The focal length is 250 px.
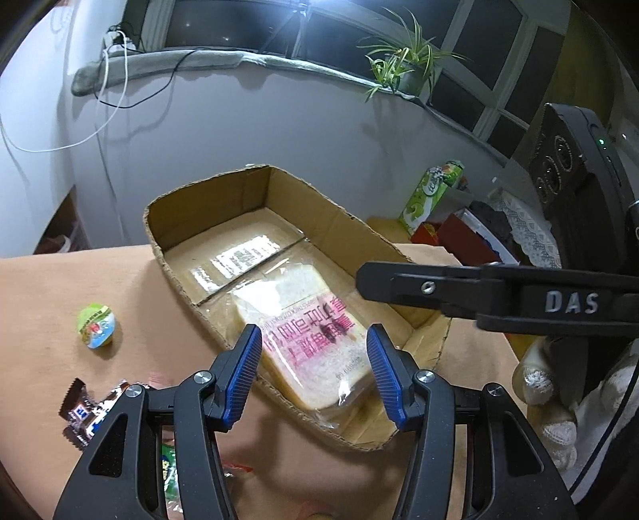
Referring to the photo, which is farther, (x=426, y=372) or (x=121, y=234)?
(x=121, y=234)

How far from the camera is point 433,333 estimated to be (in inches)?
7.67

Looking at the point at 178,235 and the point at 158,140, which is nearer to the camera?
the point at 178,235

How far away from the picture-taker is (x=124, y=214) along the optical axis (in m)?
0.540

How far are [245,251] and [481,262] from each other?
71.5 cm

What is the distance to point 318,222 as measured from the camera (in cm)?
27.3

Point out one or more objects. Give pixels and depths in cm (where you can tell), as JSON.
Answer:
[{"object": "worktop", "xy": [48, 304]}, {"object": "wrapped chocolate", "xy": [86, 412]}, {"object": "bread", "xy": [310, 348], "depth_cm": 15.7}, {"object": "small round jelly cup", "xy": [96, 326]}, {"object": "cardboard box", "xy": [208, 200], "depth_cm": 23.6}]

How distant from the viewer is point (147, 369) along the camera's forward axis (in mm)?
147

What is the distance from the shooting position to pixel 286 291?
19.1 centimetres

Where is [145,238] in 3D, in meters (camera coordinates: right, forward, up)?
(-0.522, 0.625, 0.085)

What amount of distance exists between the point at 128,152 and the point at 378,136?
0.671m

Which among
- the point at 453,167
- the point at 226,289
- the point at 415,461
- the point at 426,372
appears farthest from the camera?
the point at 453,167

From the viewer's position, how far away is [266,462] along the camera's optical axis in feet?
0.432

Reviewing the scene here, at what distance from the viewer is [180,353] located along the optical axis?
0.548ft

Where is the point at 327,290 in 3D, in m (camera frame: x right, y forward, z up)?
(0.010, 0.204, -0.020)

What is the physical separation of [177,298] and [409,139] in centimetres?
73.4

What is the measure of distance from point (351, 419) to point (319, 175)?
627 mm

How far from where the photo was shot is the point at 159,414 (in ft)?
0.197
